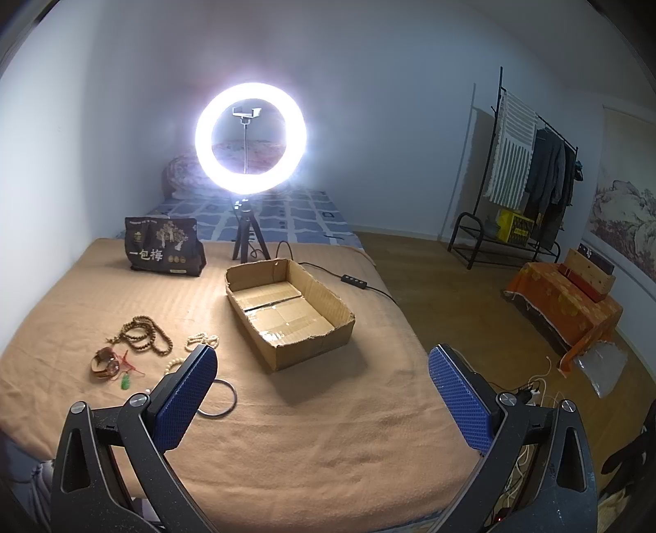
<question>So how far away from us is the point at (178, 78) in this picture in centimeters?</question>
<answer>94.0 cm.</answer>
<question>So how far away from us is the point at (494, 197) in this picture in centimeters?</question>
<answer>156.6 cm.</answer>
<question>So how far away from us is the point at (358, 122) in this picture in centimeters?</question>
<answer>158.8 cm.</answer>
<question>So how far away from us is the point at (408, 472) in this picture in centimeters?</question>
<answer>25.0 cm.</answer>
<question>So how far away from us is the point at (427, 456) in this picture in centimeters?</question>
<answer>27.2 cm.</answer>
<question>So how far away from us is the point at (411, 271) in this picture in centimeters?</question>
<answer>157.1 cm.</answer>
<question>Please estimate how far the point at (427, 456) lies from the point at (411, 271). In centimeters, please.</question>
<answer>139.3 cm.</answer>
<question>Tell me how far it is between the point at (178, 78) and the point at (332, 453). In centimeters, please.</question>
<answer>172.5 cm.</answer>
